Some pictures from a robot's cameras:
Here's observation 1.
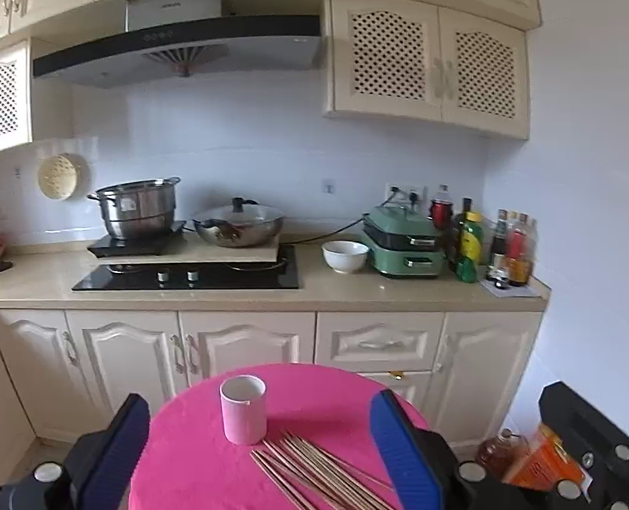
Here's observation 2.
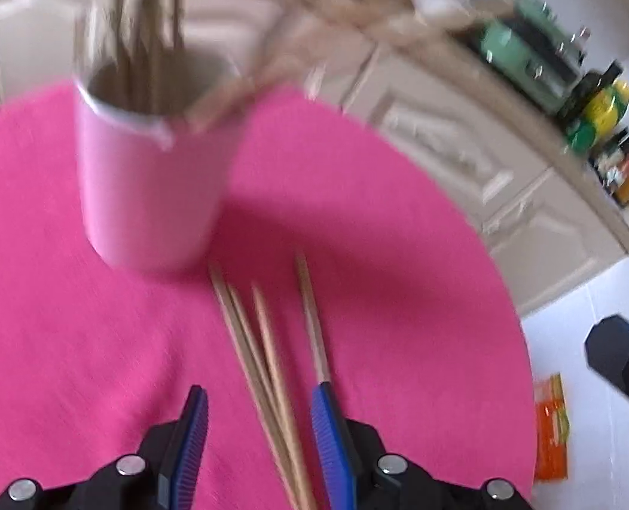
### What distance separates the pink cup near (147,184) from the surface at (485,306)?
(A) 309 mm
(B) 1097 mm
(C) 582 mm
A

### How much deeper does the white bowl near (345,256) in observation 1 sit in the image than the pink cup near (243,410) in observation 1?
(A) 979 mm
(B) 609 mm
B

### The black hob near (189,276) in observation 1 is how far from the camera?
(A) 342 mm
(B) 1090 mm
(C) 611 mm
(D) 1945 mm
B

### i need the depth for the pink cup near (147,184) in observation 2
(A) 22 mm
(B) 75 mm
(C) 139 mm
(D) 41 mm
C

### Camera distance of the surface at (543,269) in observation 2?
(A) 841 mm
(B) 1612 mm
A

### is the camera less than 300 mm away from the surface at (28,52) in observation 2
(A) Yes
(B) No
B

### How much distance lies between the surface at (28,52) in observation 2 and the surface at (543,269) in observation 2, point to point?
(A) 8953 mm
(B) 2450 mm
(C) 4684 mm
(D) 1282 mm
D

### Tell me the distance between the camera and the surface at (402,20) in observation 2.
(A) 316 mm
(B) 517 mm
B

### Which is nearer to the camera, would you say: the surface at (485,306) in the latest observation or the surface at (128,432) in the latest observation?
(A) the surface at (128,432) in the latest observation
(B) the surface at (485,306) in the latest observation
A

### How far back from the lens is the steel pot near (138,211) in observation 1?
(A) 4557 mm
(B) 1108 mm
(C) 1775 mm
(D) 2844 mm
B

